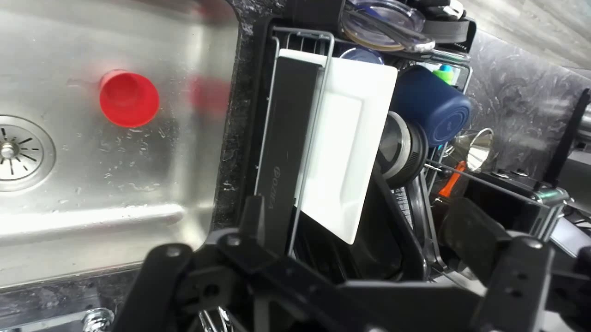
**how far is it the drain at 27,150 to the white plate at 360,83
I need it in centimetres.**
47.4 centimetres

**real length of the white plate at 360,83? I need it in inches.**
7.1 inches

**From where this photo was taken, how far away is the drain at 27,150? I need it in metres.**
0.484 metres

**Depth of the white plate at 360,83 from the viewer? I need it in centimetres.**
32.8 centimetres

